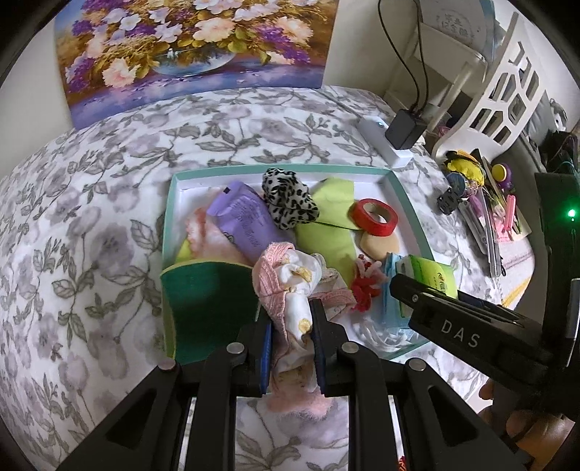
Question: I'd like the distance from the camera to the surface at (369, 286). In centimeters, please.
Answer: 21.2 centimeters

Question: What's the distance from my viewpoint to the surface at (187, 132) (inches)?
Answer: 11.3 inches

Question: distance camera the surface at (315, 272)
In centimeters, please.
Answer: 11.8 centimeters

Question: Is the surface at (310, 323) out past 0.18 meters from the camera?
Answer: nope

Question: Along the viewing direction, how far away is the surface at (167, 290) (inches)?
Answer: 5.0 inches

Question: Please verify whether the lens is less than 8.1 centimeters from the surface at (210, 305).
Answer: nope

